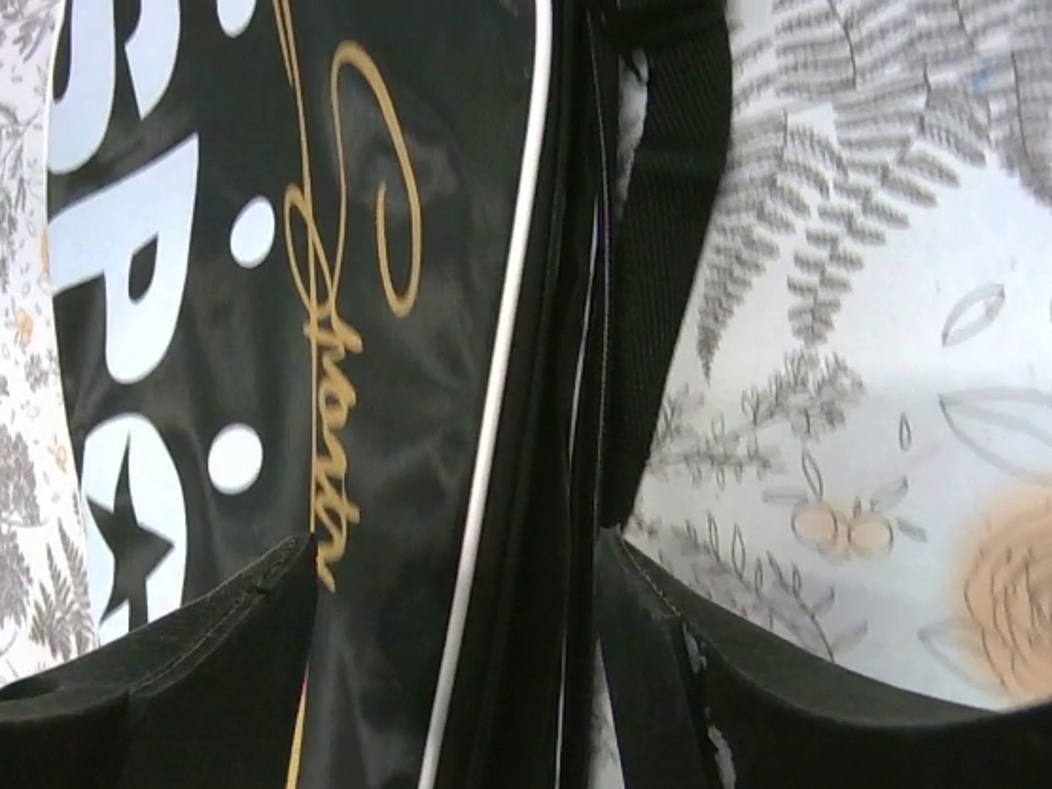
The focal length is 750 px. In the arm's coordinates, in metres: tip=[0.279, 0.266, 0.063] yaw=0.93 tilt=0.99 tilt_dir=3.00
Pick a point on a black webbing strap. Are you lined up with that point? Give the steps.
Black webbing strap: at (682, 38)
Going straight down, the gripper lands at: (554, 530)
Gap right in the picture ≈ 0.028 m
Gap up in the picture ≈ 0.112 m
Picture right, in the arm's axes = (cos(yaw), sin(yaw)) = (cos(0.93), sin(0.93)) = (0.598, 0.802)
Picture up, in the arm's axes = (-sin(yaw), cos(yaw)) = (-0.802, 0.598)
Move = gap right · picture right + gap up · picture up = 0.028 · (0.598, 0.802) + 0.112 · (-0.802, 0.598) = (-0.073, 0.089) m
Goal = tip + move = (0.279, 0.266) + (-0.073, 0.089) = (0.206, 0.355) m
Length of the move = √((-0.073)² + 0.089²) = 0.115 m
Lined up (within 0.02 m)? 0.115 ≥ 0.02, so no
